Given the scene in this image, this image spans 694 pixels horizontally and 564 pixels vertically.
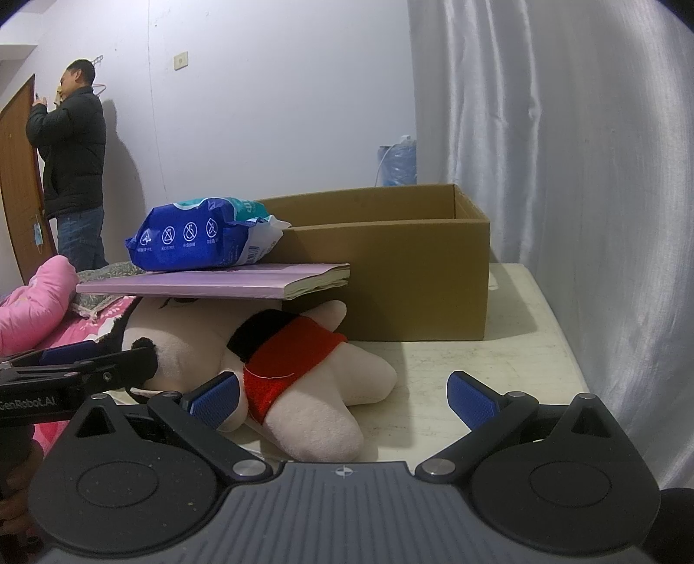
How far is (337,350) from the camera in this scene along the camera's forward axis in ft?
0.68

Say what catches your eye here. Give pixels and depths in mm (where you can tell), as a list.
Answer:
- dark jacket (72,161)
- table (512,347): 269 mm
- open cardboard box (412,278): 264 mm

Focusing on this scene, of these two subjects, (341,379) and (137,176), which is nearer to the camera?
(341,379)

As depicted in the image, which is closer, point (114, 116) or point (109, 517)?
point (109, 517)

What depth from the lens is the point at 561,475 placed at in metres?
0.05

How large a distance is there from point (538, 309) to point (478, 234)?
0.14 m

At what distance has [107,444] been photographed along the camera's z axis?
55 mm

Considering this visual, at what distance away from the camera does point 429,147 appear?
62.9 centimetres

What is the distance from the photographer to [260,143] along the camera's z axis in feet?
4.11

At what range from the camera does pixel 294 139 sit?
1232 mm

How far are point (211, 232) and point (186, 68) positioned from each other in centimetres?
151.4

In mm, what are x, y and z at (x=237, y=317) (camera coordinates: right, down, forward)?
(-69, 14, 204)

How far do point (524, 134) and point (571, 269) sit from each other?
0.899ft

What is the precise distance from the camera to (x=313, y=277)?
17.8 centimetres

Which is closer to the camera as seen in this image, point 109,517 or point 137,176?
point 109,517

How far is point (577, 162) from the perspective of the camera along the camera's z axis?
0.28m

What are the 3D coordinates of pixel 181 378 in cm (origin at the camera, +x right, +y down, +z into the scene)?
(-10.1, 5.0, 17.9)

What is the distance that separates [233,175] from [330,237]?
4.148 feet
